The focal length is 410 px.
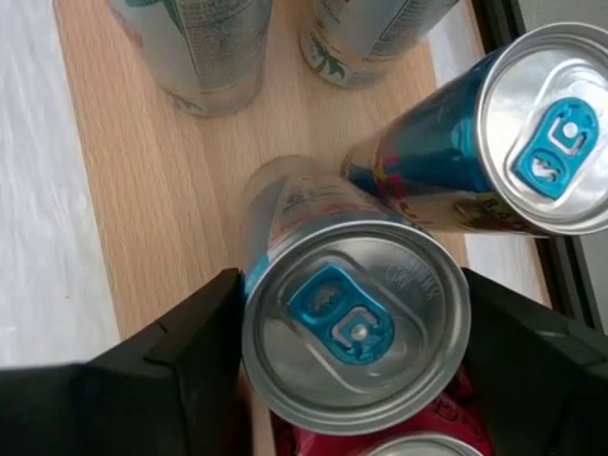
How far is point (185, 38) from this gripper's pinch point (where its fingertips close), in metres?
0.09

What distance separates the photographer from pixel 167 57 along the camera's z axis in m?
0.14

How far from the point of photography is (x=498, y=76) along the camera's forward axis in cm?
9.7

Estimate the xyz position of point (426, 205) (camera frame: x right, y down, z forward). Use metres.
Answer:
(0.039, -0.007, 0.132)

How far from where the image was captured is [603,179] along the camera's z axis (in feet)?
0.33

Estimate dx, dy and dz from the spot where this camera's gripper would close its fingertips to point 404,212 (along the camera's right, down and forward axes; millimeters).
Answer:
(25, -25, 44)

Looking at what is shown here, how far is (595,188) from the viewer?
0.327 ft

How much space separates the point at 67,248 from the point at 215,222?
0.10 meters

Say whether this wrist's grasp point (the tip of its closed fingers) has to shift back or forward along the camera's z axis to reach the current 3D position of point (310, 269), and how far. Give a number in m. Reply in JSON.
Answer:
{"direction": "back", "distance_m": 0.023}

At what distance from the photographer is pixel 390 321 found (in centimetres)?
8.9

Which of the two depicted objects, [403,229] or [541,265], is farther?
[541,265]

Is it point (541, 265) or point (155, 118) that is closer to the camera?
point (155, 118)

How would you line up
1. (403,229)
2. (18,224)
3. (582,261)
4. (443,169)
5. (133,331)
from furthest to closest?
(582,261), (18,224), (133,331), (443,169), (403,229)

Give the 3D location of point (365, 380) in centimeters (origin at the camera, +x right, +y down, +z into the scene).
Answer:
(1.4, 3.5, 9.3)

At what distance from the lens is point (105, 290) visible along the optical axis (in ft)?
0.82

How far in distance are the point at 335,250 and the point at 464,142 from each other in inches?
1.71

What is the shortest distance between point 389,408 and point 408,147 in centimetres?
7.8

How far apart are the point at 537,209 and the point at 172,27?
0.352ft

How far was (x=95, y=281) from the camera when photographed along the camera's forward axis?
0.820ft

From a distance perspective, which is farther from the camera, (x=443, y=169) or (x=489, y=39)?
(x=489, y=39)

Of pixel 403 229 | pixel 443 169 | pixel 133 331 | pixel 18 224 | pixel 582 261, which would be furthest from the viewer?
pixel 582 261

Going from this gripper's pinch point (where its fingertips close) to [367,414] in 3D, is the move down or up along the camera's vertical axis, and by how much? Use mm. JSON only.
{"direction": "down", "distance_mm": 24}

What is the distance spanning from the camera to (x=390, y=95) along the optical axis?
0.23m

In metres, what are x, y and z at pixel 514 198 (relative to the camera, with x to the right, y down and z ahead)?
(0.049, -0.007, 0.096)

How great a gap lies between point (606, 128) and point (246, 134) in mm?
161

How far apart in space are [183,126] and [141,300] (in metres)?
0.09

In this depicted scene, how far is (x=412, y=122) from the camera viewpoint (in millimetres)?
134
